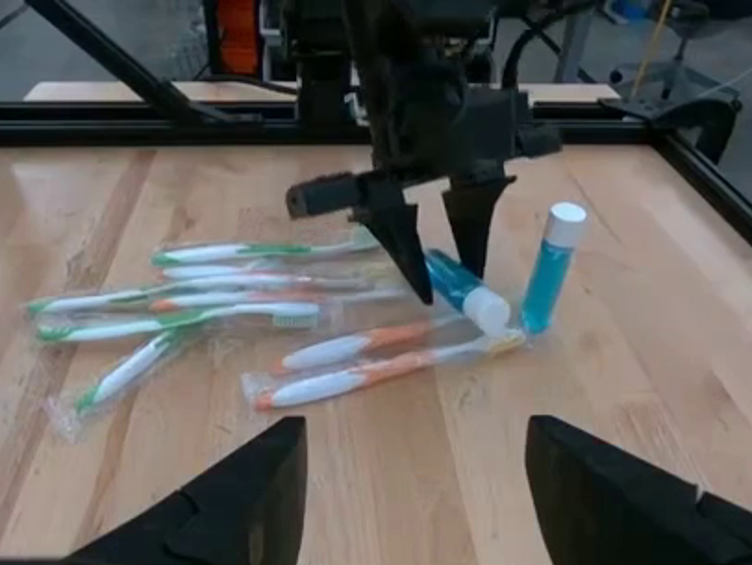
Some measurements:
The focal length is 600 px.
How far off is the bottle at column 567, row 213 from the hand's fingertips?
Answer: 29.5 cm
